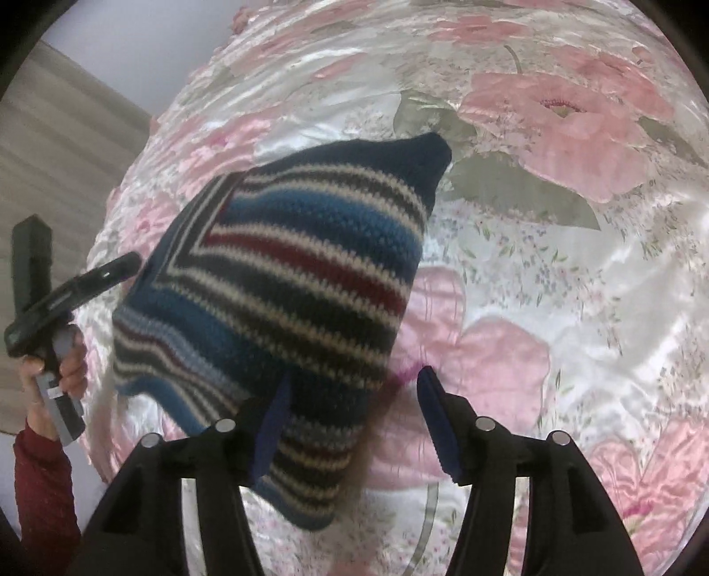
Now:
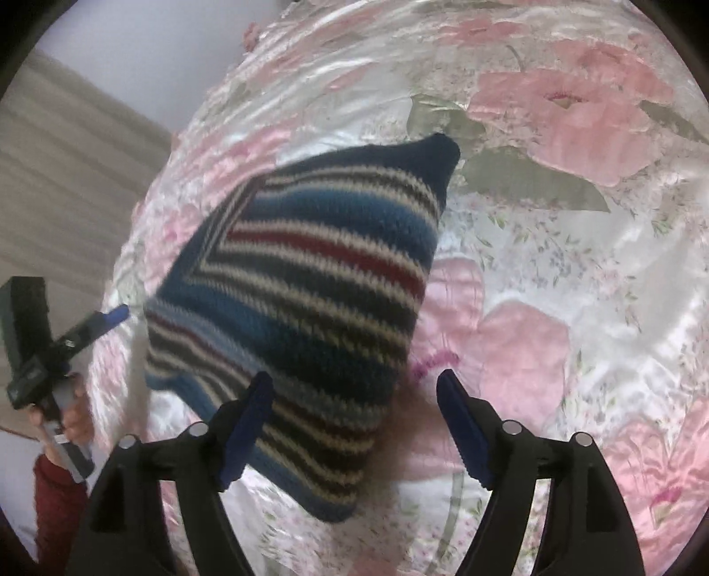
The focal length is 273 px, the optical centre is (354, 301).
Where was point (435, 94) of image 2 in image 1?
[425, 91]
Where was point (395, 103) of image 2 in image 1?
[383, 98]
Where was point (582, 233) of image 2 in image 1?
[570, 250]
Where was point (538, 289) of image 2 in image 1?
[521, 306]
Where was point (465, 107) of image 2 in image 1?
[457, 106]
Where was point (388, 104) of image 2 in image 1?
[376, 98]
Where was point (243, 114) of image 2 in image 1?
[224, 100]
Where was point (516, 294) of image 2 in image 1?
[498, 310]
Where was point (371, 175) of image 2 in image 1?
[358, 178]
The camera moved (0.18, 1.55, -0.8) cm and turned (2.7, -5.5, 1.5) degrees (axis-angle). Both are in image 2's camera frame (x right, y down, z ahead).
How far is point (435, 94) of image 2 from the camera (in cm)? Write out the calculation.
In image 1: (425, 91)
Lens distortion: too large to triangulate
Estimated depth ≈ 24.0 cm
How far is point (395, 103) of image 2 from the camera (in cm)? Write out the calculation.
In image 1: (383, 98)
Lens distortion: too large to triangulate
Estimated depth ≈ 26.0 cm
